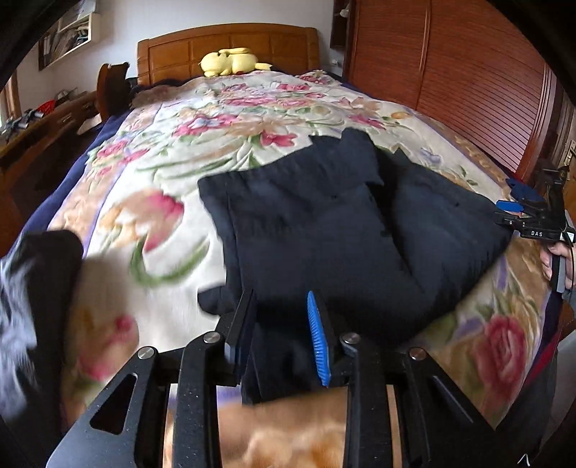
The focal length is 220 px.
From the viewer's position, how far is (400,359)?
0.215ft

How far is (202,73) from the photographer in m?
1.155

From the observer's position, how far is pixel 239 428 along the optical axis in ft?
0.369

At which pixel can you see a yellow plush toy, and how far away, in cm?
(230, 61), 102.4 cm

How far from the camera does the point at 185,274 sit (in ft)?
0.704

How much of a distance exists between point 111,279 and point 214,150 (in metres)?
0.322

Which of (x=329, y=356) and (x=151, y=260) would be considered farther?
(x=151, y=260)

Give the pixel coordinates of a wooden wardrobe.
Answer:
(468, 68)

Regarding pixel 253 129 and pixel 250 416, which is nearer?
pixel 250 416

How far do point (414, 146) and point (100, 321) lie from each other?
758 millimetres

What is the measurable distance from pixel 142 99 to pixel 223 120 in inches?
32.87

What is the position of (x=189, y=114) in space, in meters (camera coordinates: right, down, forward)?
(-0.323, -0.436, 0.625)

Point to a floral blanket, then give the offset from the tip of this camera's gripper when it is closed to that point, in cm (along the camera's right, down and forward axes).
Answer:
[223, 119], offset (-17.5, -39.5, 44.0)

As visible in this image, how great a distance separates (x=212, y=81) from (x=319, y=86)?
2.023ft

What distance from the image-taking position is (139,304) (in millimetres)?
185

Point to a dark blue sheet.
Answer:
(77, 158)

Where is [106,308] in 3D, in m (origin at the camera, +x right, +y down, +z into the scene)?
(-0.190, 0.073, 0.175)

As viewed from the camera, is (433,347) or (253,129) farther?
(253,129)

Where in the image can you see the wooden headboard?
[223,41]

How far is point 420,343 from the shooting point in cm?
16.1

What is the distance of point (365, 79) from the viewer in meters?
1.096

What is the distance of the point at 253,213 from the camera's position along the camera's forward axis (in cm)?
23.9
